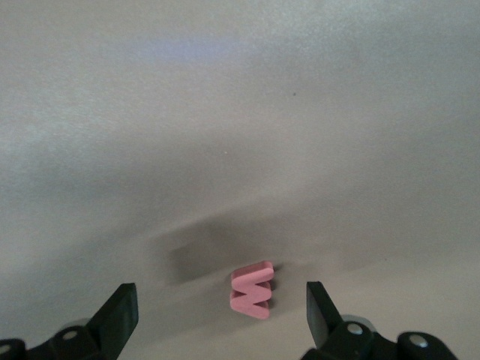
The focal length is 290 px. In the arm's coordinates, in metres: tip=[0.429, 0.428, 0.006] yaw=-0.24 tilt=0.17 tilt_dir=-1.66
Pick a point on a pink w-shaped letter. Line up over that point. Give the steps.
Pink w-shaped letter: pixel (250, 292)
Going straight down, the gripper lands at: (223, 276)
Gap right in the image ≈ 0.016 m
Gap up in the image ≈ -0.007 m
Image right, in the arm's axes = (cos(yaw), sin(yaw)) = (cos(-0.24), sin(-0.24)) = (0.971, -0.238)
Image up, in the arm's axes = (-sin(yaw), cos(yaw)) = (0.238, 0.971)
Move = gap right × image right + gap up × image up = 0.016 × (0.971, -0.238) + (-0.007) × (0.238, 0.971) = (0.014, -0.011) m
New position = tip + move = (0.429, 0.428) + (0.014, -0.011) = (0.443, 0.417) m
Distance to move = √(0.014² + (-0.011)²) = 0.018 m
Lined up already (within 0.02 m)? 0.018 < 0.02, so yes
